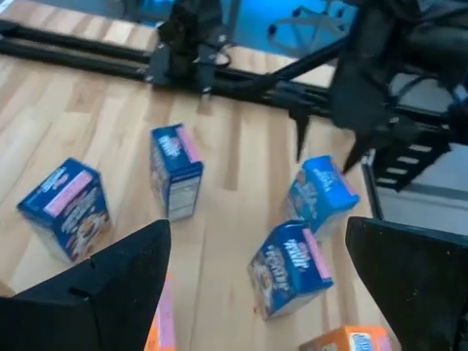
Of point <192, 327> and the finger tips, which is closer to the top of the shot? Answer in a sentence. The finger tips are closer to the top edge than point <192, 327>.
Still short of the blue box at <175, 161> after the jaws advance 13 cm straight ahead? Yes.
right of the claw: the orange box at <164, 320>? No.
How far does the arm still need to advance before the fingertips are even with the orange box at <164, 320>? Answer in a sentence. Along where the gripper points, the separation between its tips and the orange box at <164, 320> is 11.5 cm.
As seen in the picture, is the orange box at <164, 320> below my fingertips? Yes.
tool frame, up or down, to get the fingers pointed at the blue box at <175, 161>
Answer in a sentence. In the gripper's own frame, pointing straight at the blue box at <175, 161> requires the gripper to move down.
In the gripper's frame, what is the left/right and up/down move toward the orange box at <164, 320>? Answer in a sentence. In the gripper's frame, pointing the fingers straight at the orange box at <164, 320> calls for a shift of 6.6 cm left and 15.1 cm down.
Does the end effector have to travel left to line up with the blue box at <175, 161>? Yes.
